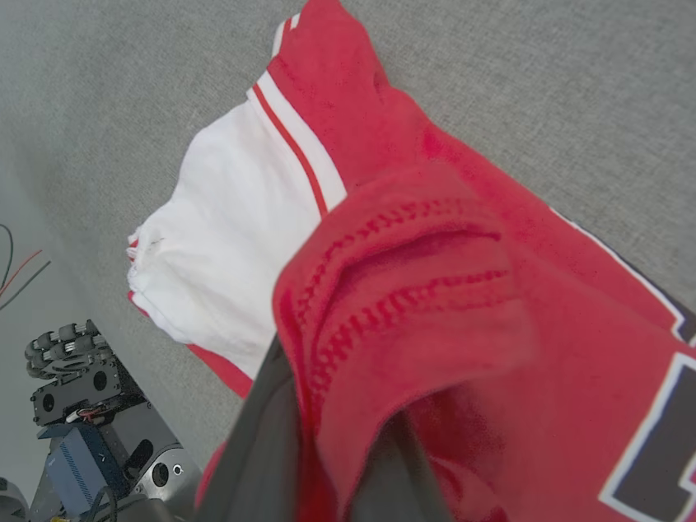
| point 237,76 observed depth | 8.8 inches |
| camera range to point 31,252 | 35.1 inches |
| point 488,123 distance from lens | 6.9 inches |
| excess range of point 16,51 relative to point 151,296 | 5.0 inches |
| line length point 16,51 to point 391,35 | 13.7 inches |
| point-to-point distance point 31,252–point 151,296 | 37.8 inches |
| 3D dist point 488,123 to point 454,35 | 1.8 inches |
